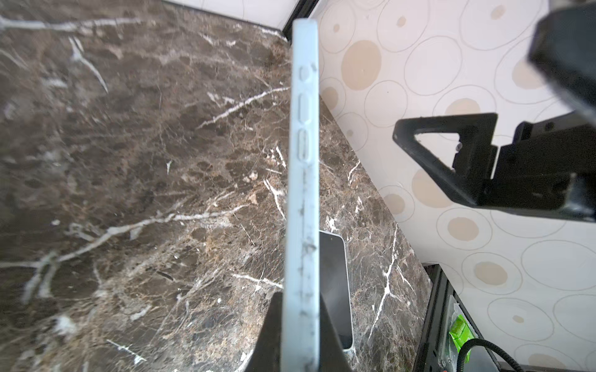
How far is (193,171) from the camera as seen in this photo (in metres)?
0.26

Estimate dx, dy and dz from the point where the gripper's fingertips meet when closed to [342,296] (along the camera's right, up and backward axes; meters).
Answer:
(0.072, -0.102, -0.216)

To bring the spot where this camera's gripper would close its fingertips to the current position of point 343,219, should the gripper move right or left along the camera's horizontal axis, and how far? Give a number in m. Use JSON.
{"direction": "right", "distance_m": 0.093}

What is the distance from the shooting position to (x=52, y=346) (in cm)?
15.1

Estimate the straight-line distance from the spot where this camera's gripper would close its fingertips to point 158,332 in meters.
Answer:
0.17

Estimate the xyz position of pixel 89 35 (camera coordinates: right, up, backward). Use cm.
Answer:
(-25.0, 17.1, -25.3)

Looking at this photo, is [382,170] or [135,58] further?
[382,170]

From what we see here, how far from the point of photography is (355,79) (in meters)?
0.54

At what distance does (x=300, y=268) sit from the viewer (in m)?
0.06

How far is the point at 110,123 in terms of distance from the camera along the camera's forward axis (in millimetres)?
229

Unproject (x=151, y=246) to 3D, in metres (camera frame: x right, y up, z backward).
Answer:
(-0.143, -0.056, -0.207)

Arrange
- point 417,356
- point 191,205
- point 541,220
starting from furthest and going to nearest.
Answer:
point 541,220
point 417,356
point 191,205

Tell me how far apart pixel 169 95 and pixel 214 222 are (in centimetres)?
17.6

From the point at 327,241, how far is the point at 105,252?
268 millimetres

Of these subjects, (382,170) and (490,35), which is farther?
(382,170)

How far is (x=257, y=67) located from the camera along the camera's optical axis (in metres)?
0.43

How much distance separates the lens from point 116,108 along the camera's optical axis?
9.41 inches

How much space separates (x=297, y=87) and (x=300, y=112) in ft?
0.03

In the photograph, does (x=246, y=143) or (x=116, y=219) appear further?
(x=246, y=143)

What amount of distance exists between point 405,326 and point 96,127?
1.751ft

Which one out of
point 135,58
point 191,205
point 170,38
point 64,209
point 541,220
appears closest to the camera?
point 64,209

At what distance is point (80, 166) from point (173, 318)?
162 millimetres

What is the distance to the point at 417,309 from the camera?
424 millimetres

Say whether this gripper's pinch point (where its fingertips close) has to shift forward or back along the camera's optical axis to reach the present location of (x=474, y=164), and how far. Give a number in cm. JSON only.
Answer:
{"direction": "forward", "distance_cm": 6.4}

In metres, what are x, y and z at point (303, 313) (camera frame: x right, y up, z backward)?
(0.002, -0.034, -0.060)

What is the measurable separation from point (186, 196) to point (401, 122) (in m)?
0.23

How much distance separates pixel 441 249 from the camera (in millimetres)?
536
